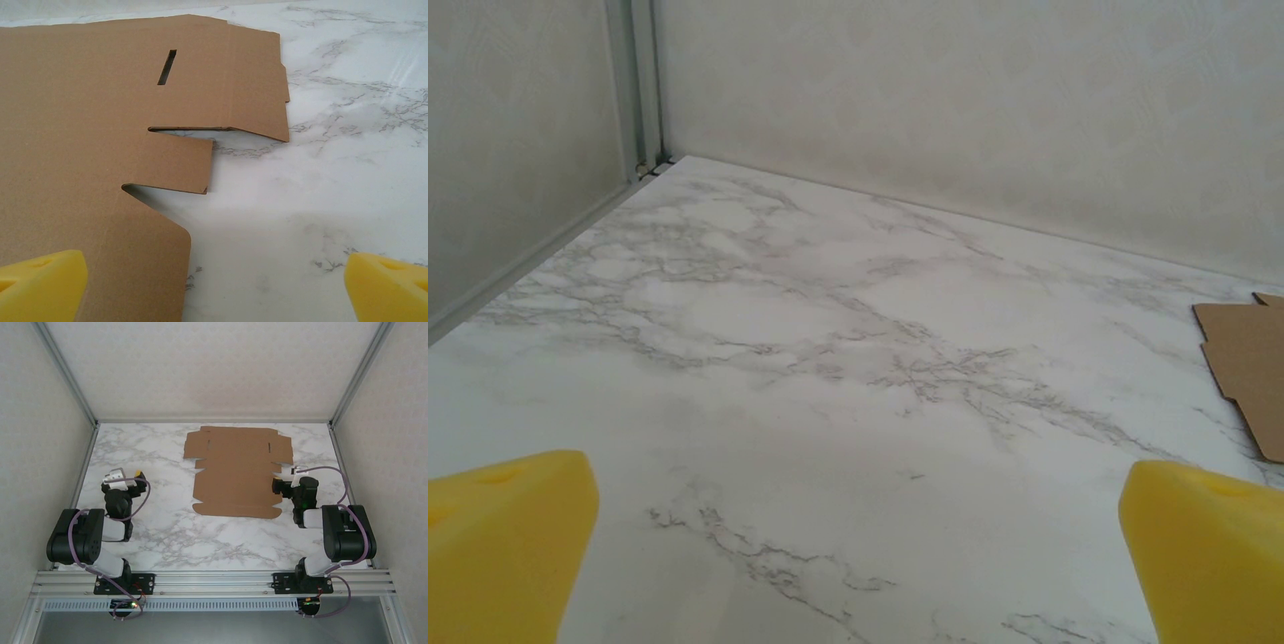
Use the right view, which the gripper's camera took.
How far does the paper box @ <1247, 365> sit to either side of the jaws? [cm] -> right: 25.1cm
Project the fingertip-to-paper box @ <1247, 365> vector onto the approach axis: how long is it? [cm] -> 21.5cm
